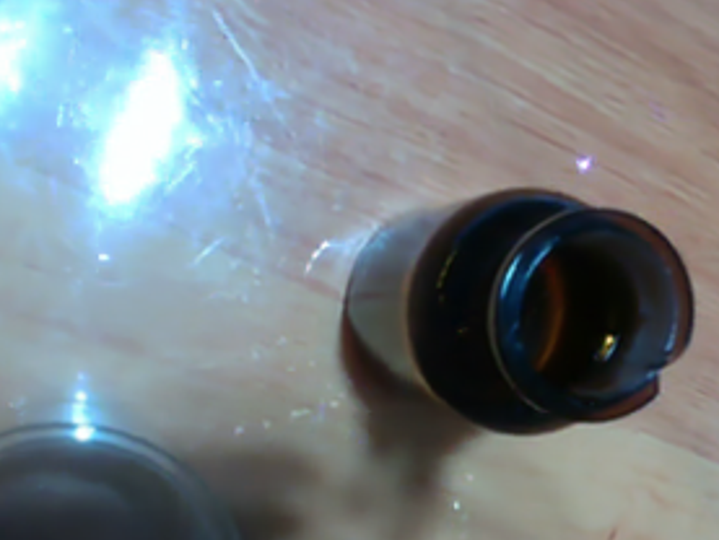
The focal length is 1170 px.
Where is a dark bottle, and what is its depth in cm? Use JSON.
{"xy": [517, 289], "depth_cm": 22.6}
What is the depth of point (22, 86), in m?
0.296
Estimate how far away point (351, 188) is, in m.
0.320
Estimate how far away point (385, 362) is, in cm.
31.7
